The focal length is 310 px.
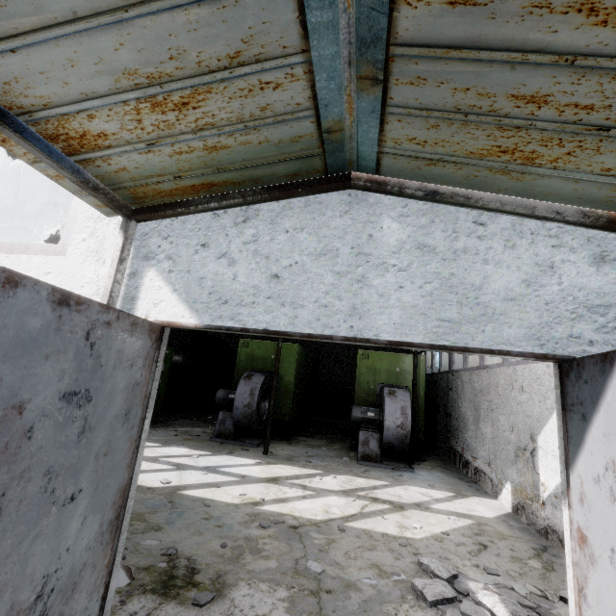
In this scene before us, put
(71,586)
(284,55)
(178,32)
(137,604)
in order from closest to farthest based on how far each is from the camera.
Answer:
(178,32) → (284,55) → (71,586) → (137,604)

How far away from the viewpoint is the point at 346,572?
3260 millimetres

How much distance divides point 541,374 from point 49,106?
20.9 feet

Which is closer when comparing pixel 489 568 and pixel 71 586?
pixel 71 586

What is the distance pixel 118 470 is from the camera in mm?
1665

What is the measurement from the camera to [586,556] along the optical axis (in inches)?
50.5

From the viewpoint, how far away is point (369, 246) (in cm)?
187

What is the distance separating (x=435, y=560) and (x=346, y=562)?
1.01 m

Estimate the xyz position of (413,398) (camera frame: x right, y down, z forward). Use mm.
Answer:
(2973, 2566, 8688)

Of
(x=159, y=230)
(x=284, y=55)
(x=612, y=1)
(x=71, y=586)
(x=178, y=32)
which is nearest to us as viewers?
(x=612, y=1)

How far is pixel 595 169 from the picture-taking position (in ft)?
4.54

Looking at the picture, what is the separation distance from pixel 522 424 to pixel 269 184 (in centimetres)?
602

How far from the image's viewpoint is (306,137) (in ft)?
5.22

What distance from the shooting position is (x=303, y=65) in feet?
4.06

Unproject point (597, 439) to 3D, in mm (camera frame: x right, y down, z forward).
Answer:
(1157, 526, 1232)

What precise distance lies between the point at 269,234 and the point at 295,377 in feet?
27.8

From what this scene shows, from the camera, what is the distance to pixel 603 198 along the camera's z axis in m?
1.53

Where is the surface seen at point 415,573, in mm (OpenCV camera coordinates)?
(1179, 2912, 3383)

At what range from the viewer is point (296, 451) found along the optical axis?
8242 mm

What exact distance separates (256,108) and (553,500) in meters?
6.07

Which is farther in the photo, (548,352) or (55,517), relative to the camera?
(548,352)

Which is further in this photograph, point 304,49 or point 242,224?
point 242,224

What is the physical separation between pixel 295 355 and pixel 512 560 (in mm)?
6982
